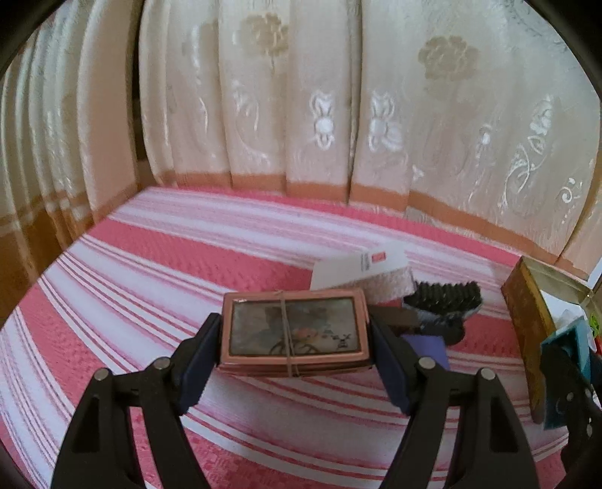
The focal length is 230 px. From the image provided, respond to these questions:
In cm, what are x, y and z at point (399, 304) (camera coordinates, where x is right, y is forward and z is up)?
(8.2, 16.4, -3.6)

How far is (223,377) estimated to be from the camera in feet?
0.447

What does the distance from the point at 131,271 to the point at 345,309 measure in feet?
0.748

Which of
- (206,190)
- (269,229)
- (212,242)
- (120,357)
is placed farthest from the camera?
(206,190)

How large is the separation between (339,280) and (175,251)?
0.185 metres

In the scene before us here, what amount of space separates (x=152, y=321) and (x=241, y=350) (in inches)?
4.68

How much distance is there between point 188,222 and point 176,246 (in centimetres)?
5.6

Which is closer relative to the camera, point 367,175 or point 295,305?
point 295,305

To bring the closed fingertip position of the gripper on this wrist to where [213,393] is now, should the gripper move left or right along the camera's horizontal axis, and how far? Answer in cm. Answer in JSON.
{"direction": "left", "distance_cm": 5.3}

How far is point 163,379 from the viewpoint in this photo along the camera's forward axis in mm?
62

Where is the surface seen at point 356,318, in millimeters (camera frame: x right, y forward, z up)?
(30, 106, -29)

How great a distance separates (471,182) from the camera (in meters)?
0.256

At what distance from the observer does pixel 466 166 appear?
24.6cm

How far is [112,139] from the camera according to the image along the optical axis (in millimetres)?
268

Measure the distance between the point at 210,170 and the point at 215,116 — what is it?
0.320ft

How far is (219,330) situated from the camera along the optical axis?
10.4 centimetres

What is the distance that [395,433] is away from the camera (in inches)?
4.17

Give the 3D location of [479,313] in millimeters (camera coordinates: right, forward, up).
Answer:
(200, 184, -60)

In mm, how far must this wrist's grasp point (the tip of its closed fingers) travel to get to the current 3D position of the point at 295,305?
22

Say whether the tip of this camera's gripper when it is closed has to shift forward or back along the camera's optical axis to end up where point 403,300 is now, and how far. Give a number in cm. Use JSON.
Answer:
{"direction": "forward", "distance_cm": 3.2}

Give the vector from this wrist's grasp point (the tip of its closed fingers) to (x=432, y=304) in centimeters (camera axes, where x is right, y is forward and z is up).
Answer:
(10.4, 1.8, 0.0)

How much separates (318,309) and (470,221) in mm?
342

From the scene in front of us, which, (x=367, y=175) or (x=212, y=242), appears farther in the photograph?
(x=367, y=175)

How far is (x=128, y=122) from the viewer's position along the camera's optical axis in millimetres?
293

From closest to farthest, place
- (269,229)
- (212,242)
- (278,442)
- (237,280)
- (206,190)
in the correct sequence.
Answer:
(278,442) < (237,280) < (212,242) < (269,229) < (206,190)

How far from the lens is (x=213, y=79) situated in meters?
0.248
